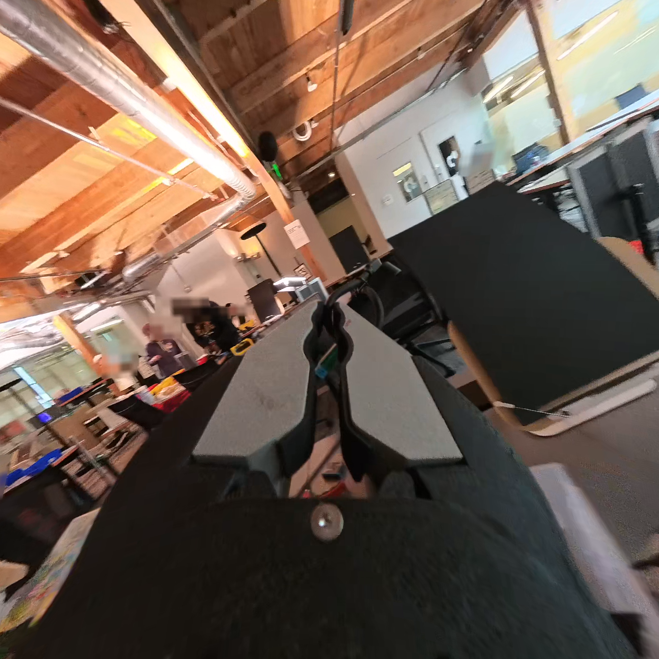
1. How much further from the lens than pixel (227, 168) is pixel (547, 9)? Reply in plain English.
About 67 centimeters.
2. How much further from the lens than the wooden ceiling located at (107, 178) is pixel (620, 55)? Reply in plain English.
About 68 centimeters.
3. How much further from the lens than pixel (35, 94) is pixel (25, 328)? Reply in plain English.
About 262 centimeters.
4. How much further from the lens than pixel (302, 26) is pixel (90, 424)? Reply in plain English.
About 165 centimeters.
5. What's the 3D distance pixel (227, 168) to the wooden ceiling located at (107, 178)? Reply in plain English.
I get 164 centimeters.
